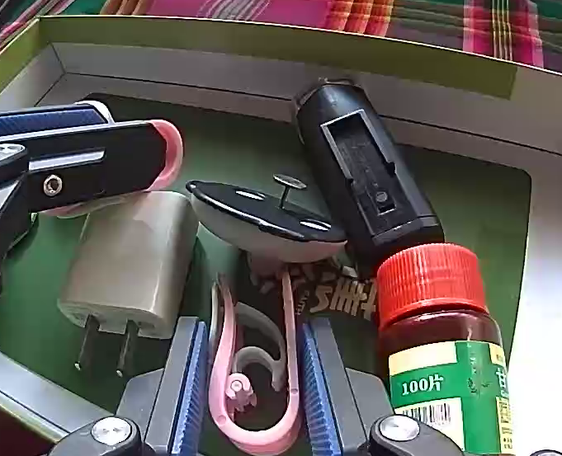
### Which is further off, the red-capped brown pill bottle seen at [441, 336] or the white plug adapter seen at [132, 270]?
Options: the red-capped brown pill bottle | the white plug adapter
the white plug adapter

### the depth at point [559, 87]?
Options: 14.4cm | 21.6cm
14.4cm

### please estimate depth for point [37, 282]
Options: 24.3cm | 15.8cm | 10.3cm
15.8cm

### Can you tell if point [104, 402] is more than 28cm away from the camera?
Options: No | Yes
No

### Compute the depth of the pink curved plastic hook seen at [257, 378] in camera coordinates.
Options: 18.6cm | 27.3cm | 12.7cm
12.7cm

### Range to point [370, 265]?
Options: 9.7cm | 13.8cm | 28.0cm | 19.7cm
13.8cm

